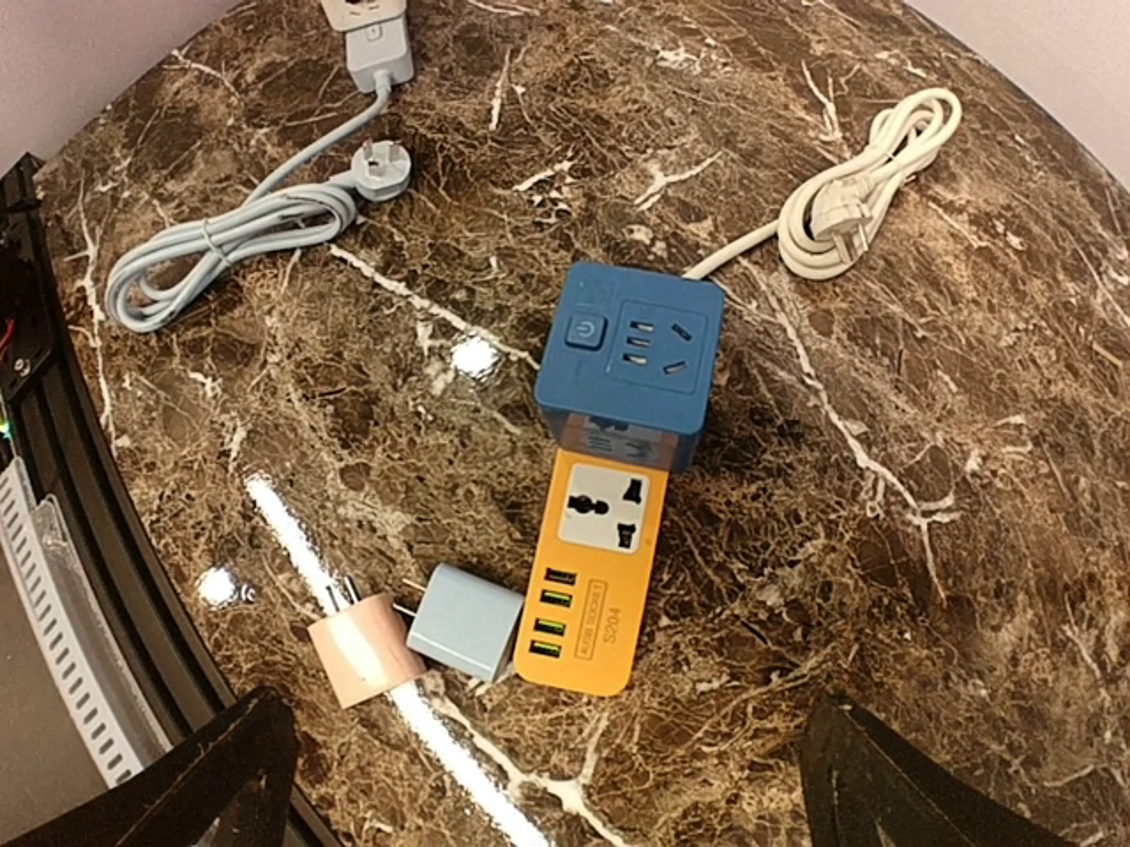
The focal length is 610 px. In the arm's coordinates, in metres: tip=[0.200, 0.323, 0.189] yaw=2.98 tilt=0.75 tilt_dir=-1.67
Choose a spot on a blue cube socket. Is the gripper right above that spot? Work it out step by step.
Blue cube socket: pixel (632, 362)
Where the gripper would land: (575, 659)
Offset right in the image ≈ 0.023 m
Offset up in the image ≈ 0.103 m
Image right, in the arm's axes = (cos(yaw), sin(yaw)) = (cos(2.98), sin(2.98)) = (-0.987, 0.161)
Image up, in the arm's axes = (-sin(yaw), cos(yaw)) = (-0.161, -0.987)
Move = offset right × image right + offset up × image up = 0.023 × (-0.987, 0.161) + 0.103 × (-0.161, -0.987) = (-0.039, -0.098) m
New position = tip + move = (0.200, 0.323) + (-0.039, -0.098) = (0.161, 0.225) m
Length of the move = √((-0.039)² + (-0.098)²) = 0.105 m
Lined up (within 0.02 m)? 0.105 ≥ 0.02, so no
